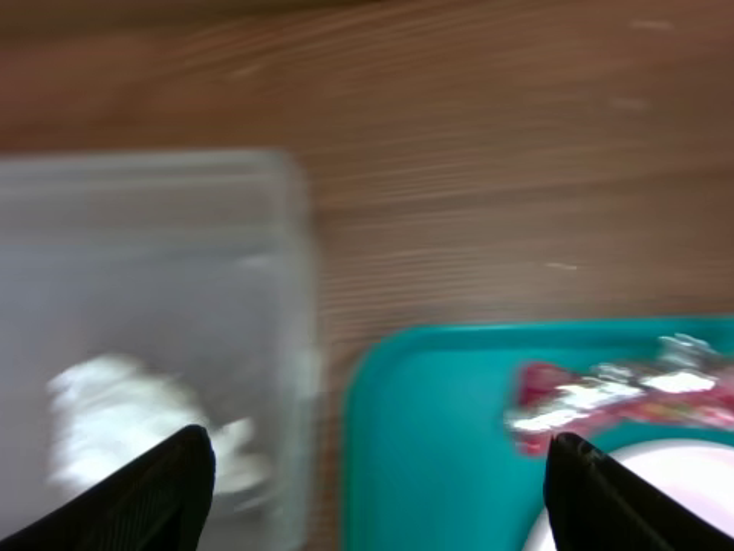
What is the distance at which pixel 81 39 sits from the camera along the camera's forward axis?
382mm

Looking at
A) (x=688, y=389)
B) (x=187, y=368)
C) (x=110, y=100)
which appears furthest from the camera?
(x=110, y=100)

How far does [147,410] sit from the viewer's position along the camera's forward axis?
0.253m

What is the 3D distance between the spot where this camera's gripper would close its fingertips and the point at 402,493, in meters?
0.201

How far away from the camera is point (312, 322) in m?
0.304

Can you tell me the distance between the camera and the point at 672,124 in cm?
32.3

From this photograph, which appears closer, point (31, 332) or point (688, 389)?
point (688, 389)

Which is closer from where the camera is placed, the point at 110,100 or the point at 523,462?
the point at 523,462

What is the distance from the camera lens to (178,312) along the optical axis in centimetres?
31.3

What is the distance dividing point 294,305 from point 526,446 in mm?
159

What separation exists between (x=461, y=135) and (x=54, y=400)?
306 millimetres

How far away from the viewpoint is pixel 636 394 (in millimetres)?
269

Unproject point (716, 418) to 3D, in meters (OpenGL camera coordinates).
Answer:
(0.193, -0.079, -0.266)

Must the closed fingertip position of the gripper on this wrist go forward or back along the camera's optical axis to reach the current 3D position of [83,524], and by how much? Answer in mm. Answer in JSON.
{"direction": "back", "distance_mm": 36}

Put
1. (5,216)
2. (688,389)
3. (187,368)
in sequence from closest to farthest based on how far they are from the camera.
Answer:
(688,389), (187,368), (5,216)

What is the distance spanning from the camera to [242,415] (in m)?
0.288

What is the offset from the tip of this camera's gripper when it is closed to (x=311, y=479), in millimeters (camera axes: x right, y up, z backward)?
(-33, -80, -183)

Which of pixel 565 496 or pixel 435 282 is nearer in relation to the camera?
pixel 565 496

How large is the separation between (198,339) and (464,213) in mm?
184

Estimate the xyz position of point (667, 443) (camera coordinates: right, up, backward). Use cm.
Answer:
(15.7, -8.7, -25.1)

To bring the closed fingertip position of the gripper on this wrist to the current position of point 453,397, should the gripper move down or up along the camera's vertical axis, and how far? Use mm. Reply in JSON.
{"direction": "down", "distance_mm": 37}

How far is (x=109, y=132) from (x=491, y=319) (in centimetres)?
29.5

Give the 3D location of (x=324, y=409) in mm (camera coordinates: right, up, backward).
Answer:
(-24, -78, -290)

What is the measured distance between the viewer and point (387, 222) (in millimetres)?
322

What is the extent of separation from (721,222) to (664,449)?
151 millimetres

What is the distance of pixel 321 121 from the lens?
345 millimetres

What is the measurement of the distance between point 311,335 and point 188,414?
0.081 metres
